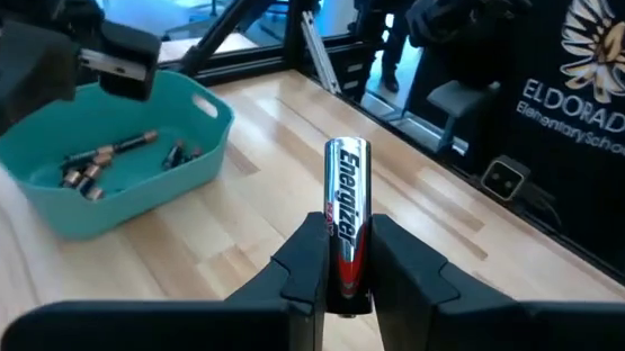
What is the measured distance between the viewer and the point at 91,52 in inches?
8.62

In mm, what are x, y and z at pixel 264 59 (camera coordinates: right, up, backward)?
(-86, 208, -646)

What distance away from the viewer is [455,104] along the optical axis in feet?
2.374

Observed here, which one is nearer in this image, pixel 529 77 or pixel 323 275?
pixel 323 275

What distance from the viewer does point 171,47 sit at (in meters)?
0.690

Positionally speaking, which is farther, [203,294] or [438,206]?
[438,206]

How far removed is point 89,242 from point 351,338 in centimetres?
25.7

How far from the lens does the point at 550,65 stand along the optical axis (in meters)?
0.560

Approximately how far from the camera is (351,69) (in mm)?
661

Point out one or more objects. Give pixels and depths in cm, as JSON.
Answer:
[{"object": "teal bin", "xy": [112, 177], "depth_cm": 41.1}, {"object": "upright silver battery", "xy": [347, 213], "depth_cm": 9.8}]

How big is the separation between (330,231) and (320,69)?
553 millimetres

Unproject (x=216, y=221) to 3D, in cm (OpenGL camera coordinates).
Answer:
(-10.2, -4.9, -39.3)

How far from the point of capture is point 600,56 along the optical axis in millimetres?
498

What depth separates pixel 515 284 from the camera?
0.399 meters

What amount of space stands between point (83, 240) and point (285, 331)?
1.232ft

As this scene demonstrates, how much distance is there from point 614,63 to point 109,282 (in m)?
0.662

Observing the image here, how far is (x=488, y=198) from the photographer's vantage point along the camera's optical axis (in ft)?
1.630

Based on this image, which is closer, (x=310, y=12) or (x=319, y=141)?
(x=319, y=141)
